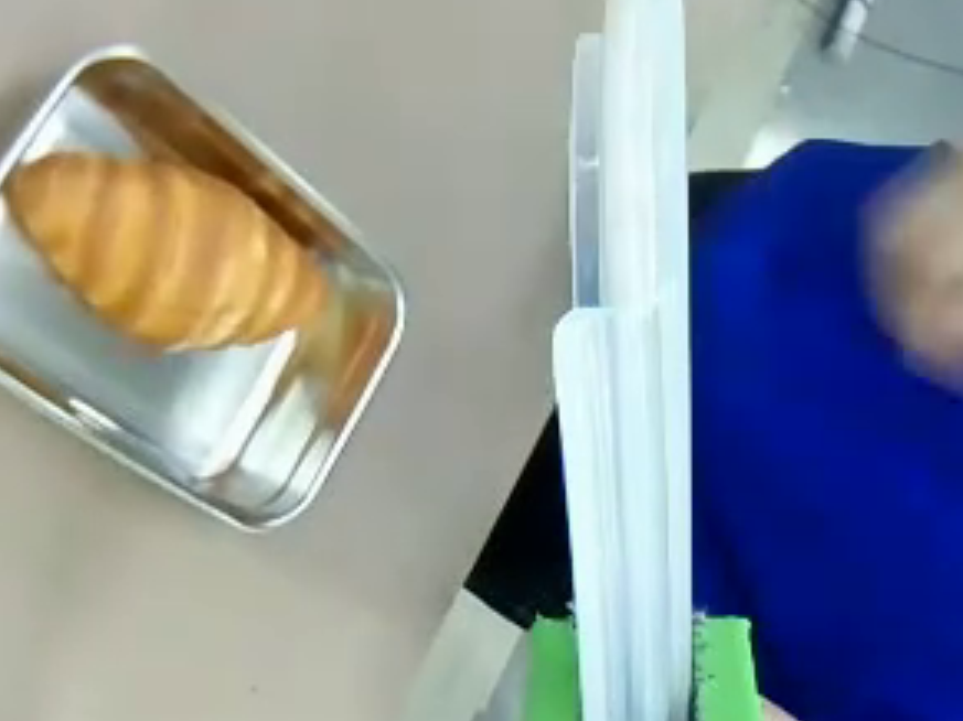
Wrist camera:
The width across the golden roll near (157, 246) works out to 0.070 m.
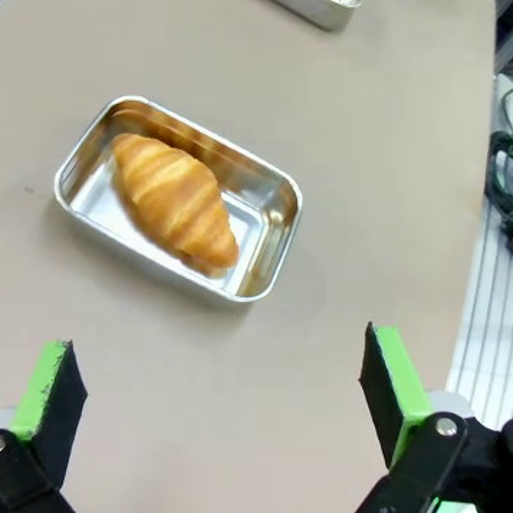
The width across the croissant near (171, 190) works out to 0.072 m.
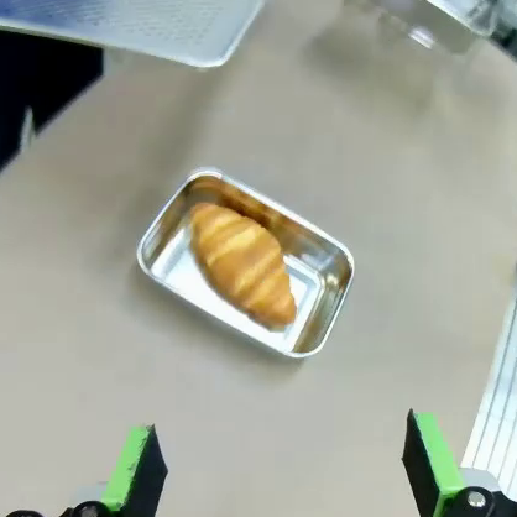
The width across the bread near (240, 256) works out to 0.075 m.
